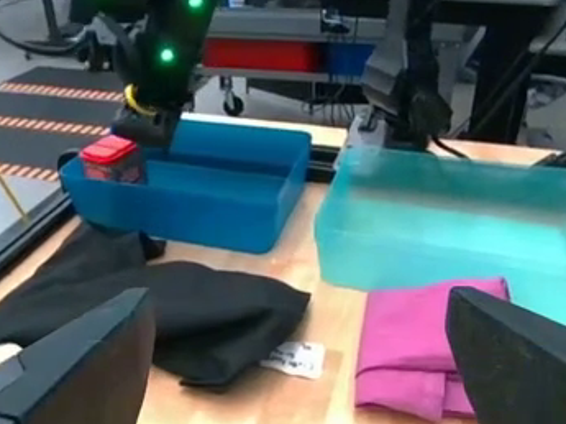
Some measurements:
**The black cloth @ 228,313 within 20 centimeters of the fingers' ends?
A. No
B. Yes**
A

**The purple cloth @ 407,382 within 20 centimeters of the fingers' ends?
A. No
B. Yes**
A

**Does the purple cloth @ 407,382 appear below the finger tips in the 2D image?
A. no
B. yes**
B

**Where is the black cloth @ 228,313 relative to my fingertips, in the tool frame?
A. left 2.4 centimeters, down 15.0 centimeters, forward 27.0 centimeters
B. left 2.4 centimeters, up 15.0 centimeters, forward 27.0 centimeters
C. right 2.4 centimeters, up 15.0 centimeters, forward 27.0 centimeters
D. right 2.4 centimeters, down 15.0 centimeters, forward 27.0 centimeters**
A

